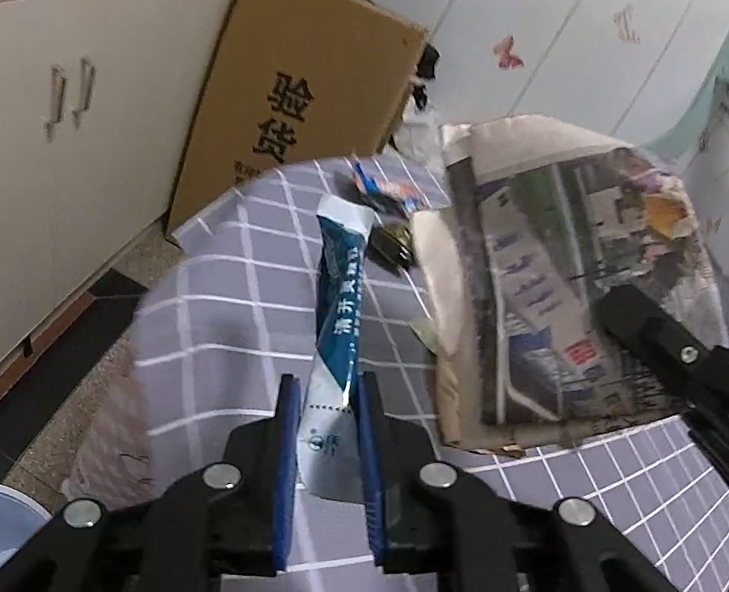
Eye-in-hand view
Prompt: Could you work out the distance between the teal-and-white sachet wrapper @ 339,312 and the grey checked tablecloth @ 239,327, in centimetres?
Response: 9.5 centimetres

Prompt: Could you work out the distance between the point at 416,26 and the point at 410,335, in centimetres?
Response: 89.5 centimetres

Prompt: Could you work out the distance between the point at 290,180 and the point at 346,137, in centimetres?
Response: 74.4 centimetres

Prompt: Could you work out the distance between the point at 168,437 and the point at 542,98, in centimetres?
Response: 174.1 centimetres

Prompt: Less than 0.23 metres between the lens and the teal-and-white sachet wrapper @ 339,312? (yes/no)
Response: yes

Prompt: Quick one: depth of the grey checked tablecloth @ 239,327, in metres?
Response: 0.210 metres

